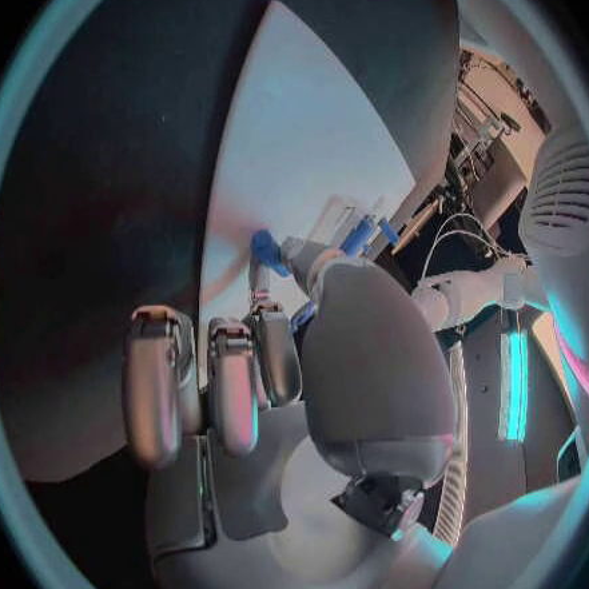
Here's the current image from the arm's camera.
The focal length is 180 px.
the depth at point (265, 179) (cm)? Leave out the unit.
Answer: 9.5
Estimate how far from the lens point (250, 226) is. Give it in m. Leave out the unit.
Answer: 0.114
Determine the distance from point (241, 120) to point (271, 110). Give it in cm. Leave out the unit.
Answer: 1.6
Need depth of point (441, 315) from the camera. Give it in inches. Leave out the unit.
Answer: 13.0
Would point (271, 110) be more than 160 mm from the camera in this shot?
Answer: Nope.
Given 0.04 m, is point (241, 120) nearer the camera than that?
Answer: Nope.
